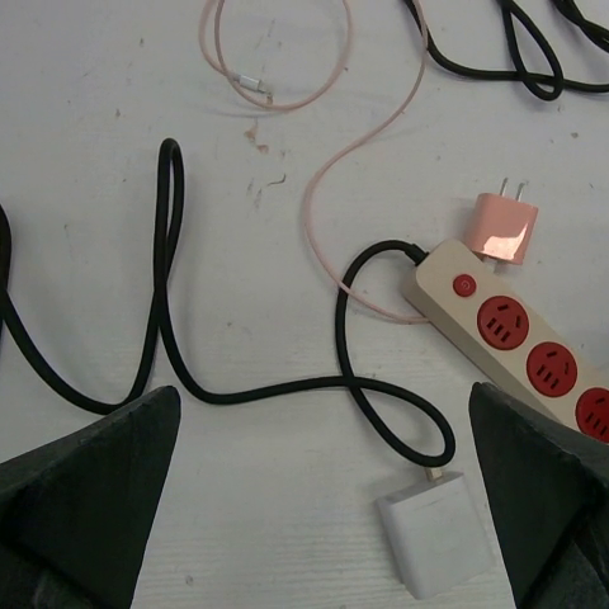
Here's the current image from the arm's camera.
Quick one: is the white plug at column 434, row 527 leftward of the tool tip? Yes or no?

no

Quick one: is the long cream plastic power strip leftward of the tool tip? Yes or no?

no

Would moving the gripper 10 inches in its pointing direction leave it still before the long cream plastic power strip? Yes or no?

no

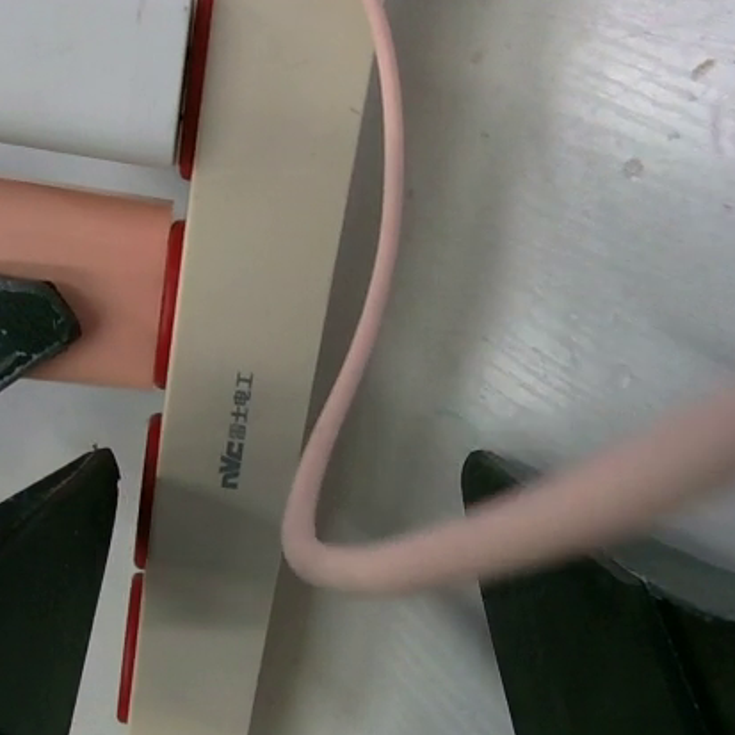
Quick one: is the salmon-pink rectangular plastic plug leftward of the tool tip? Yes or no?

yes

